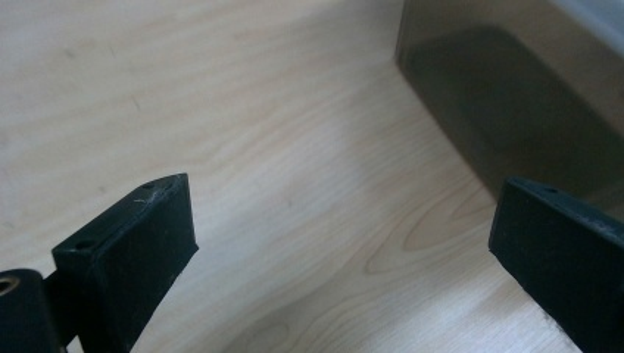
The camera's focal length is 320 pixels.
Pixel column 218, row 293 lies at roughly eighteen centimetres from the camera.
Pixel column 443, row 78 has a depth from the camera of twenty-three centimetres.
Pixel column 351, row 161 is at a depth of twenty-two centimetres.
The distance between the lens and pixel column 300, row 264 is nineteen centimetres.
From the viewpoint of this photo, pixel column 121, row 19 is twenty-nine centimetres away.
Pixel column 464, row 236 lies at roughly twenty centimetres from the camera.
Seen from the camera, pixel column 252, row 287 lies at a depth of eighteen centimetres.
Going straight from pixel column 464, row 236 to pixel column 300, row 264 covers ten centimetres.
